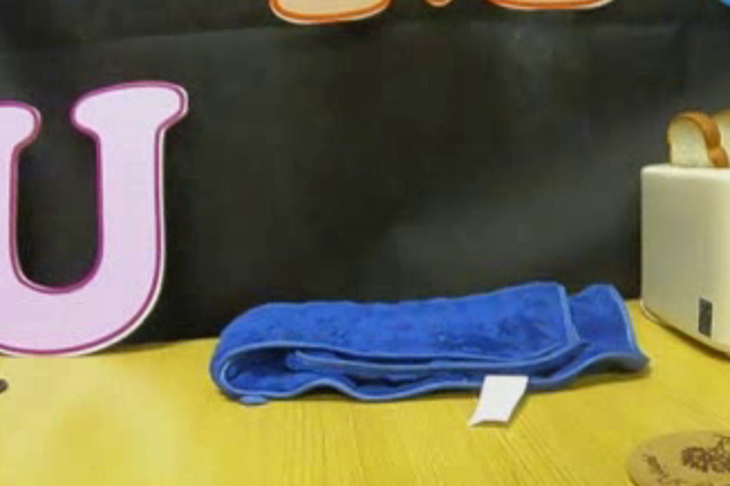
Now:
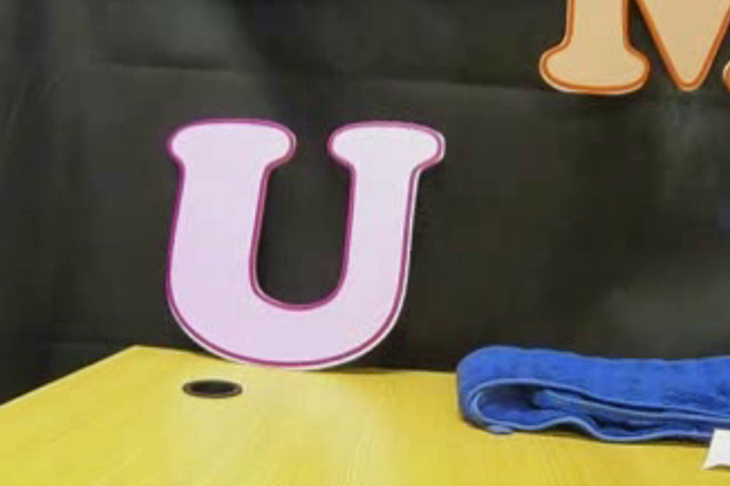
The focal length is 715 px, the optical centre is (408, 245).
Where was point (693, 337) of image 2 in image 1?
[482, 268]
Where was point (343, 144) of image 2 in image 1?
[86, 113]
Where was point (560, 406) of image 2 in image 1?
[314, 368]
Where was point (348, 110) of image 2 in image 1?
[88, 78]
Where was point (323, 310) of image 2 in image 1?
[87, 289]
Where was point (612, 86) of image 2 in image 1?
[352, 11]
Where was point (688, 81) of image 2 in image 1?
out of view
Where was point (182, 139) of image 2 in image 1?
out of view
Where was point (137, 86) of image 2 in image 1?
out of view
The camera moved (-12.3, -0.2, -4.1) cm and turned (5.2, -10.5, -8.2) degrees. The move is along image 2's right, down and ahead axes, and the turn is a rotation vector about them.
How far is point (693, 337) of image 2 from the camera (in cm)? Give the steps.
Same point in image 1: (482, 268)
Lens distortion: too large to triangulate
Depth ~ 84.2 cm
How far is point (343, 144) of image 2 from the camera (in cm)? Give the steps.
Same point in image 1: (86, 113)
Lens distortion: too large to triangulate
Depth ~ 87.6 cm
